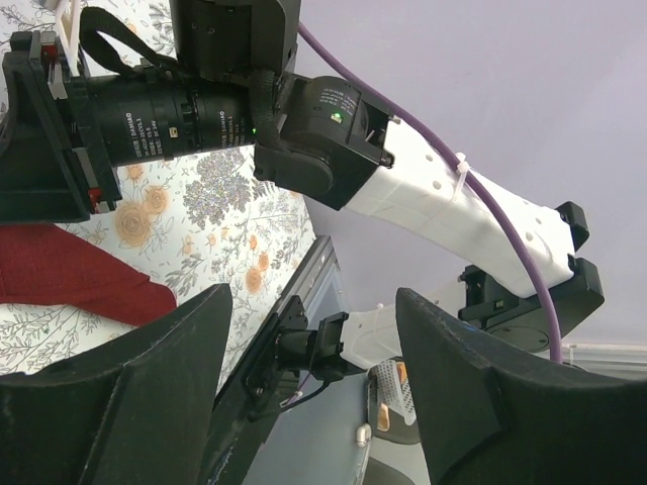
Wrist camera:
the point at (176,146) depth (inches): 10.1
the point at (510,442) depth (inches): 2.4
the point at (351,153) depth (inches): 9.7
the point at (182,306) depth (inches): 4.7
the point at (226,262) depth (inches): 20.8
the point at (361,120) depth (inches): 10.4
